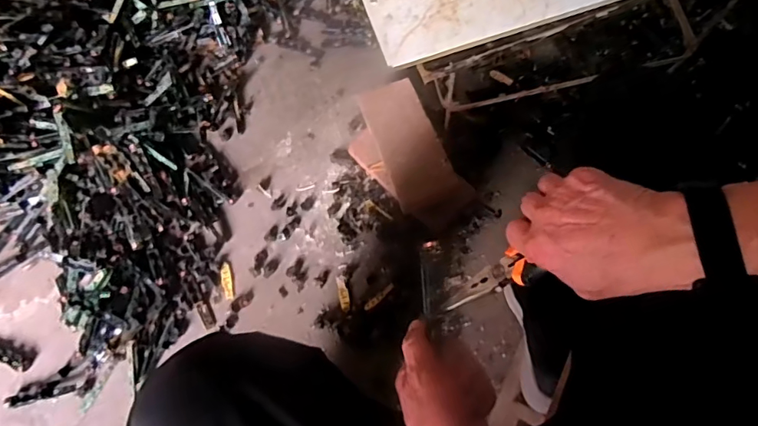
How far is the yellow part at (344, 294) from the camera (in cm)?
84.0
